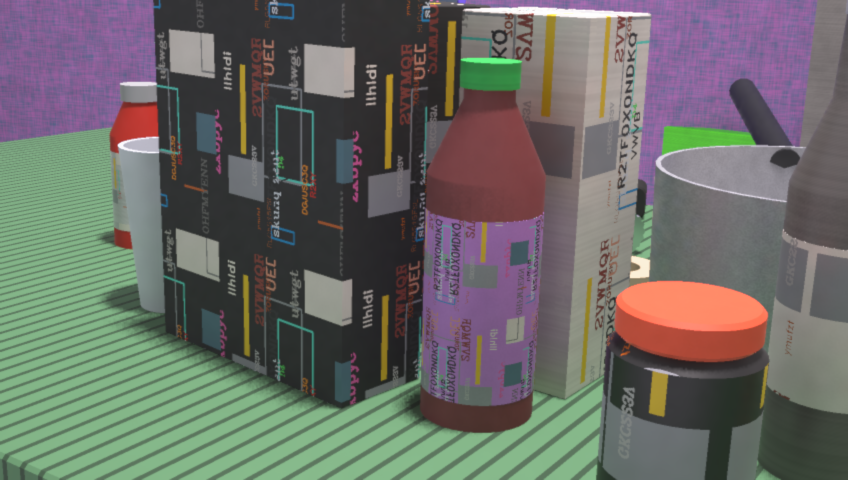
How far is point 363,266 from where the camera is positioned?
1.781ft

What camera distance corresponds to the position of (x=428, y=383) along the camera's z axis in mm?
538

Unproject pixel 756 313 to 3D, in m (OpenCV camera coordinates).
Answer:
(0.129, 0.029, 0.404)

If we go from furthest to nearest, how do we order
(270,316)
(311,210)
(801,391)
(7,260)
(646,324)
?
(7,260) > (270,316) > (311,210) > (801,391) > (646,324)

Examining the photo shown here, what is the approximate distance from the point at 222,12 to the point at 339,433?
234 mm

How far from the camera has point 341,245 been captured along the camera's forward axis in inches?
20.83

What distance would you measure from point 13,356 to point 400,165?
26.1cm

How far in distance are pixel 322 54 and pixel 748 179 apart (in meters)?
0.349

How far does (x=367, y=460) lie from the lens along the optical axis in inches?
19.52

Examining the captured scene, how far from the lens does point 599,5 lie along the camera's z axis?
3.068m

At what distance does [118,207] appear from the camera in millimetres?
839

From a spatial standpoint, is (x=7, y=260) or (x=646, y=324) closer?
(x=646, y=324)

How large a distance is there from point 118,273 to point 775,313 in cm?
48.9

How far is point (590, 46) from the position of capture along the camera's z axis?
0.524 metres

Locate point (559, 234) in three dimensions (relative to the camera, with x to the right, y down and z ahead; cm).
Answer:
(7.2, -0.3, 55.4)

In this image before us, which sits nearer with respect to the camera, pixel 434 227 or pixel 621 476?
pixel 621 476

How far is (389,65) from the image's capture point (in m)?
0.528
